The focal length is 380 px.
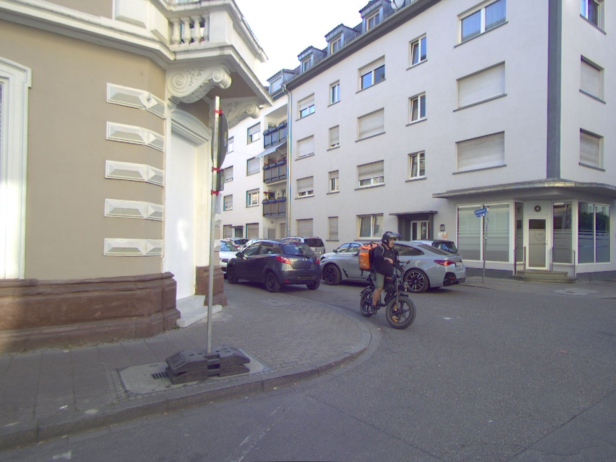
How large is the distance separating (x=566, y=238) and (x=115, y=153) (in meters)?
15.7

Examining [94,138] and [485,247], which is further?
[485,247]

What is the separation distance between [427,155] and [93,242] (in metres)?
15.8

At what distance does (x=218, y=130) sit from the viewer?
425cm

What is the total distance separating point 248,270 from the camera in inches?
460

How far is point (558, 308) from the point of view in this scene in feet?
27.5

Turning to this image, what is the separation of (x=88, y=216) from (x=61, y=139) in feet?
3.48

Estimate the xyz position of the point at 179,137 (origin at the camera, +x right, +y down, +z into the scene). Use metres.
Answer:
(-2.45, -1.72, 7.20)

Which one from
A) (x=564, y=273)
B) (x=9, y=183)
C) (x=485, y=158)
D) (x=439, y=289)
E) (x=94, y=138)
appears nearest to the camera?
(x=9, y=183)

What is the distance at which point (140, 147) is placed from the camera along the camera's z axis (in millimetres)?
5660

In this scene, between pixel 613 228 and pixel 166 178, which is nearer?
pixel 166 178

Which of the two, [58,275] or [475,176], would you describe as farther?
[475,176]

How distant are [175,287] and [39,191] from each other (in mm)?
2806

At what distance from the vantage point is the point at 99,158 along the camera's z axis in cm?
534

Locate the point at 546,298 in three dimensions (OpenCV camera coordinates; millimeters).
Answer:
(6054, 1665, 9748)

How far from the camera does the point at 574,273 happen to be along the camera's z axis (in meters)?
14.7

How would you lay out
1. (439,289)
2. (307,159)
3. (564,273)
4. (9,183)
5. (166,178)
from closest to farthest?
(9,183)
(166,178)
(439,289)
(564,273)
(307,159)

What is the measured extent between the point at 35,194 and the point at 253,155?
1045 inches

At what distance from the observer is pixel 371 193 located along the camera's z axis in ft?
69.2

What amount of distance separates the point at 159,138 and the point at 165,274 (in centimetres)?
212

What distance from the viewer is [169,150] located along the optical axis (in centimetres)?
685

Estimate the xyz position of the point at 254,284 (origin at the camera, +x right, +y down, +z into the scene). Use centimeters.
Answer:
(-166, 161, 1170)

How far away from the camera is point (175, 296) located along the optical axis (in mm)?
7071
